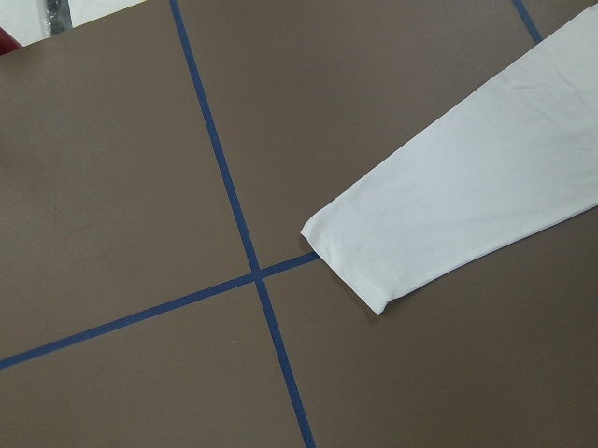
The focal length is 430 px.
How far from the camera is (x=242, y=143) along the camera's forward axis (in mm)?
525

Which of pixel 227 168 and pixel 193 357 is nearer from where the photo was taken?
pixel 193 357

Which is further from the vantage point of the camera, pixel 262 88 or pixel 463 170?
pixel 262 88

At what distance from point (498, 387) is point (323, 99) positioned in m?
0.372

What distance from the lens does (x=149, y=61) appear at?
1.848ft

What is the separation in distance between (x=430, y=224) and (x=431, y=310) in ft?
0.307

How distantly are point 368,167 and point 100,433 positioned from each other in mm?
417

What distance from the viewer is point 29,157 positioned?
550mm

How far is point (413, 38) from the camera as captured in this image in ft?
1.747

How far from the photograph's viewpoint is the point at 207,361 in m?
0.473

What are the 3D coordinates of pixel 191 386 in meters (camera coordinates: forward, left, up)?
(0.469, 0.117, -0.173)

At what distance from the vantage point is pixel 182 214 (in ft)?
1.681

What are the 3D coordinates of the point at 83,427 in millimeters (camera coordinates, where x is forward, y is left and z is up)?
(471, 235, -219)

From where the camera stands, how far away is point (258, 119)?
0.530 meters

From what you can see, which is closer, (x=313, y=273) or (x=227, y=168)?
(x=313, y=273)

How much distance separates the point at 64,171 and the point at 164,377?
0.929 ft

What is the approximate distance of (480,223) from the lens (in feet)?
1.560

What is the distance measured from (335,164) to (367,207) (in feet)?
0.208

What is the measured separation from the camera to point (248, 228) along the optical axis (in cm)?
50.1

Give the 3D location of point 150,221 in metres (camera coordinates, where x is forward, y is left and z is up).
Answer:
(0.514, 0.176, 0.006)

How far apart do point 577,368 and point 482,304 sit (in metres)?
0.109
